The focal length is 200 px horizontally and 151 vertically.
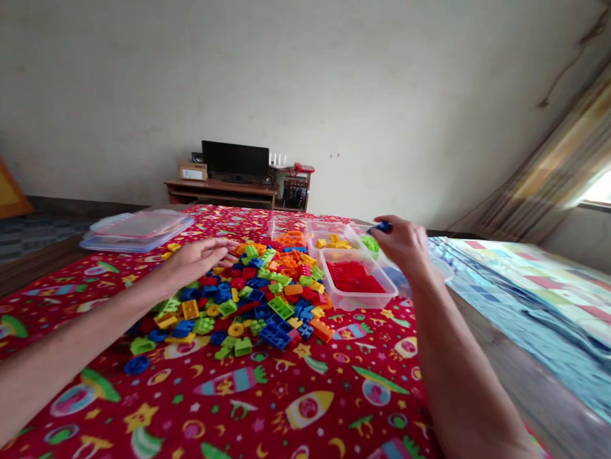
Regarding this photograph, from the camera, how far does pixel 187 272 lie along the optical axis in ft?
0.776

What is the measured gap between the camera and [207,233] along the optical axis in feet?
1.920

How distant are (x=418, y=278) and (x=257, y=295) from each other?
237 millimetres

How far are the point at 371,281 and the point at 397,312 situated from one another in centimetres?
8.4

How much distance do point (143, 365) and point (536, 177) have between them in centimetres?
285.3

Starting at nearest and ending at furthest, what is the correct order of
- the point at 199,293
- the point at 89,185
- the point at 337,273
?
the point at 199,293 < the point at 337,273 < the point at 89,185

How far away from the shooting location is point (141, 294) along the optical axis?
0.204m

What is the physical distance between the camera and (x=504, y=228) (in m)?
2.201

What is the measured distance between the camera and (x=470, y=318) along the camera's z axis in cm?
38.1

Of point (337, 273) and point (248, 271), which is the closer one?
point (248, 271)

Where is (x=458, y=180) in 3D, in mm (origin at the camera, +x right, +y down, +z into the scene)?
(1543, -655, 2034)

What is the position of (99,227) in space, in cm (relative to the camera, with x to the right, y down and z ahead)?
(-47.2, -0.7, 46.5)

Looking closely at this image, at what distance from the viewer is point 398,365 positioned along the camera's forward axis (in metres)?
0.263

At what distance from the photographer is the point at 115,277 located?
37.2 cm

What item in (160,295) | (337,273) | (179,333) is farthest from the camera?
(337,273)

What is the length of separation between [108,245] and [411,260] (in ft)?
1.937

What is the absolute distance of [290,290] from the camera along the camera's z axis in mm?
336

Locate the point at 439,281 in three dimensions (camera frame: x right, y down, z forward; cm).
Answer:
(16.8, 8.6, 24.5)

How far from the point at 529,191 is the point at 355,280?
259.6cm

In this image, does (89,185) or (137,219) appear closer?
(137,219)

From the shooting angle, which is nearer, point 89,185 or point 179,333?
point 179,333

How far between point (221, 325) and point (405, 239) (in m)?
0.307

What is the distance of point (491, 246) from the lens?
1.558 m
